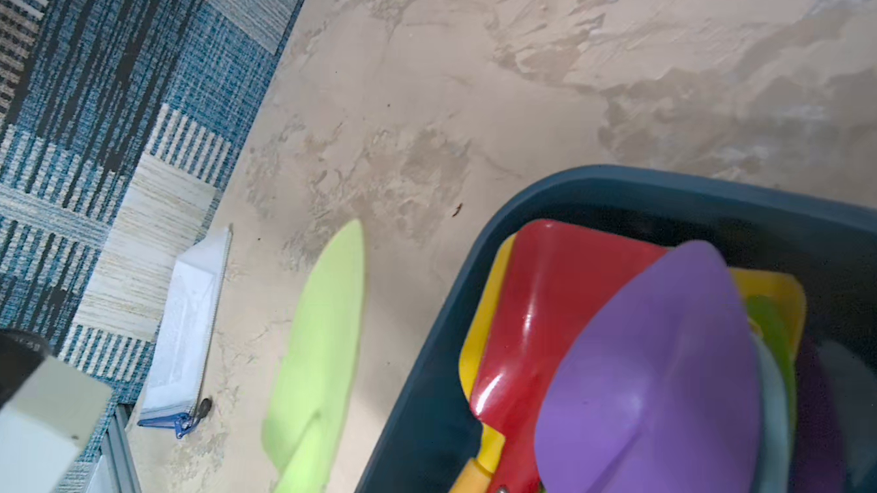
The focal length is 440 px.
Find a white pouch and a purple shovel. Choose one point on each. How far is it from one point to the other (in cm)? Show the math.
White pouch: pixel (189, 330), depth ≈ 58.9 cm
Purple shovel: pixel (647, 418), depth ≈ 14.7 cm
Difference in the image plane ≈ 34.8 cm
Depth difference = 58.9 - 14.7 = 44.2 cm
Total distance = √(difference in the image plane² + depth difference²) = √(34.8² + 44.2²) = 56.3 cm
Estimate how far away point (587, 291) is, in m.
0.177
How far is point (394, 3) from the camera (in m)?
0.453
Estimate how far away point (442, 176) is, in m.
0.335
